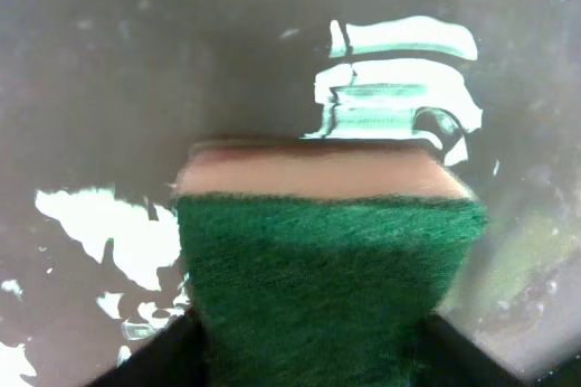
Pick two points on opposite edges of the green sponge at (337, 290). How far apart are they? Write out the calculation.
True span: about 5.3 cm
Edges: (193, 289), (444, 292)
Apparent span = sqrt((444 - 193)^2 + (292 - 289)^2) = 251 px
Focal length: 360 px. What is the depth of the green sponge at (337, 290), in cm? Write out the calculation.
Depth = focal length * true span / apparent span = 360 * 5.3 / 251 = 7.6 cm
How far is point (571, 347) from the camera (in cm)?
11.4
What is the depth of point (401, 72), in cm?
8.2
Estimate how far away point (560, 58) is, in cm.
8.4
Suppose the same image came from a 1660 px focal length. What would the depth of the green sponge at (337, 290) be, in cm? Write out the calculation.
Depth = focal length * true span / apparent span = 1660 * 5.3 / 251 = 35.1 cm
